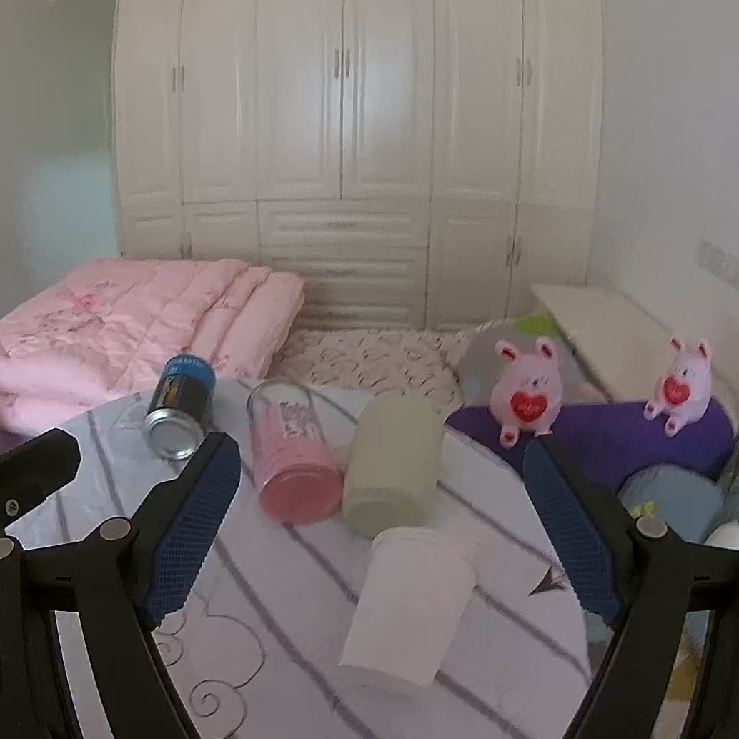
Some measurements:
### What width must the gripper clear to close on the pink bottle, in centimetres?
6 centimetres.

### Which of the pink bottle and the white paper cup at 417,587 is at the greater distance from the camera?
The pink bottle.

